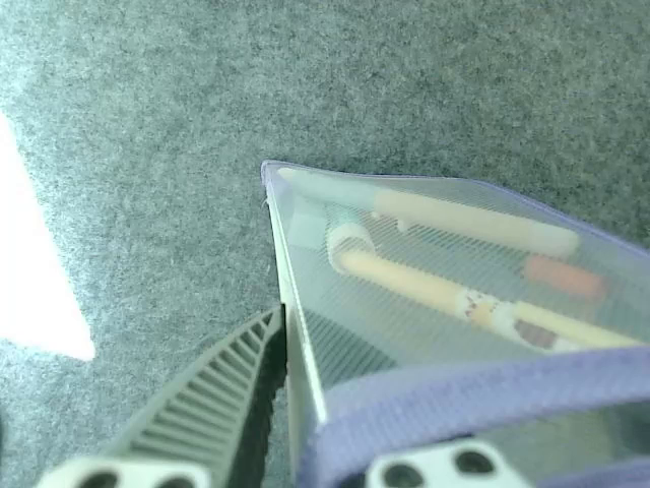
<question>The point at (138, 276) from the point at (71, 100), distance?
[A] 10.1 cm
[B] 2.9 cm
[C] 5.4 cm</question>
<answer>[A] 10.1 cm</answer>
<question>How far away from the viewer does the pale strip at (41, 276) sit?
[A] 36.3 cm
[B] 24.9 cm</question>
<answer>[B] 24.9 cm</answer>
<question>From this vantage point, how far off is the point at (138, 276)?
[A] 25.7 cm
[B] 55.1 cm</question>
<answer>[A] 25.7 cm</answer>
